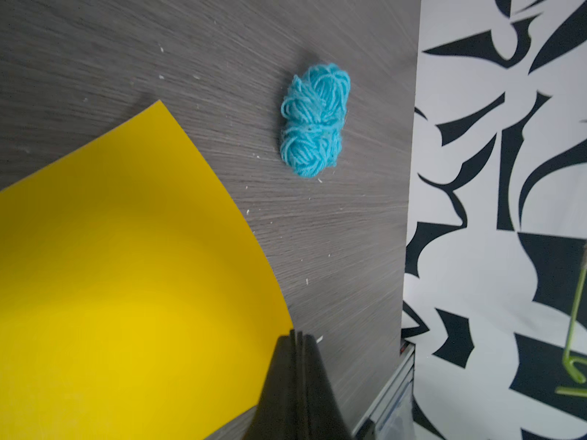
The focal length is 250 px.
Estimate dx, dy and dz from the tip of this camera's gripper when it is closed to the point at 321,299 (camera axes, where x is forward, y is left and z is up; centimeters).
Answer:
(18.2, -3.3, -3.6)

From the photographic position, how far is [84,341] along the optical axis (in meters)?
0.123

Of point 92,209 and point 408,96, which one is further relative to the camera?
point 408,96

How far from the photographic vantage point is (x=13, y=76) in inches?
3.84

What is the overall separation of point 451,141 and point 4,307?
61.1cm

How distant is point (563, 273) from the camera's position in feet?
1.301

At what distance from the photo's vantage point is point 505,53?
427 millimetres

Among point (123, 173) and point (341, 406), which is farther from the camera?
point (341, 406)

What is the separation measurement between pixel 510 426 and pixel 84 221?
695 mm

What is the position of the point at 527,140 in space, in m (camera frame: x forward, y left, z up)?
(0.416, -0.396, 0.127)

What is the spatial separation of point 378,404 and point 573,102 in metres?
0.551

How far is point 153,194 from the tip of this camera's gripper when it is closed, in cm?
11.0

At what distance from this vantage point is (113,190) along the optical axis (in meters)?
0.126

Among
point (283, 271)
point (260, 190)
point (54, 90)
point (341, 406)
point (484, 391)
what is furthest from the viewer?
point (484, 391)

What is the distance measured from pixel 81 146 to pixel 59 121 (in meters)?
0.012

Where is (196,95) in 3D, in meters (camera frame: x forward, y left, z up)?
(0.154, 0.062, 0.075)

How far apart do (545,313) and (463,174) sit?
25.2 centimetres

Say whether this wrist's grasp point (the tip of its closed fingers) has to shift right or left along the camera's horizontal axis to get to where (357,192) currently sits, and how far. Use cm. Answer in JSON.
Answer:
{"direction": "right", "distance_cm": 8.4}

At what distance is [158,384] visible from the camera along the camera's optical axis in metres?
0.150

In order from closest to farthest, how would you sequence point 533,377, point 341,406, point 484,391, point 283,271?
point 283,271
point 341,406
point 533,377
point 484,391

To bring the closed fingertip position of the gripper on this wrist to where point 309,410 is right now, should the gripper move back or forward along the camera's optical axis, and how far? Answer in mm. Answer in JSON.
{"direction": "back", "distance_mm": 34}

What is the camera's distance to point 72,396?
4.77 inches

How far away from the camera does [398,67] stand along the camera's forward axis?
1.302 feet

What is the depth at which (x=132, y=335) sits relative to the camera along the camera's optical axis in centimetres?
13.9

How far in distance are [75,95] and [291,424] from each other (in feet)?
0.498

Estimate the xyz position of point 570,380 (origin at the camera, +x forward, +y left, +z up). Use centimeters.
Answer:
(40.3, -44.0, -24.0)
